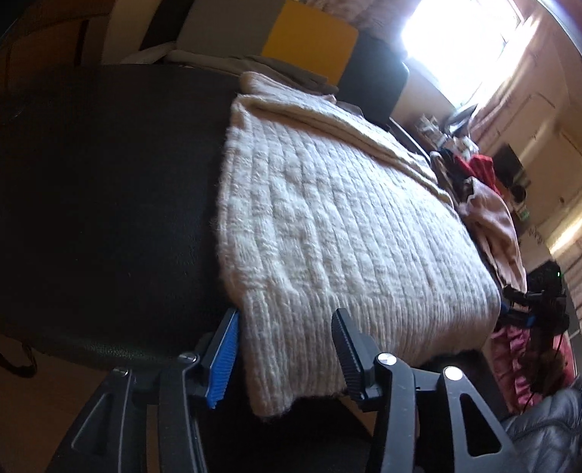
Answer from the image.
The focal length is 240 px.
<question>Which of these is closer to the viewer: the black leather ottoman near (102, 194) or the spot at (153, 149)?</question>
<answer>black leather ottoman near (102, 194)</answer>
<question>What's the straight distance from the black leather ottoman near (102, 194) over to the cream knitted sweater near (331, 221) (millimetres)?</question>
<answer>191</answer>
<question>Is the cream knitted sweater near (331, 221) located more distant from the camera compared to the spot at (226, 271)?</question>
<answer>Yep</answer>
